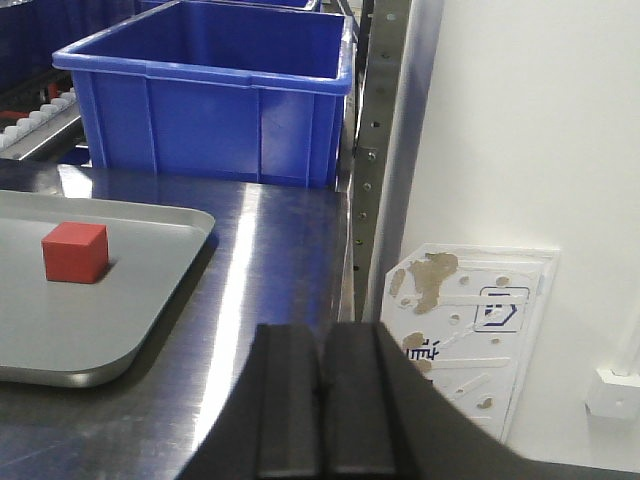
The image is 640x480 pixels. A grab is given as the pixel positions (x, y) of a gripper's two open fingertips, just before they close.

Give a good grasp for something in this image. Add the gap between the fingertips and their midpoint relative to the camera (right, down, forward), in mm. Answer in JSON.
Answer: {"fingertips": [[40, 260], [115, 267]], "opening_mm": 57, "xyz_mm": [-190, 32, 385]}

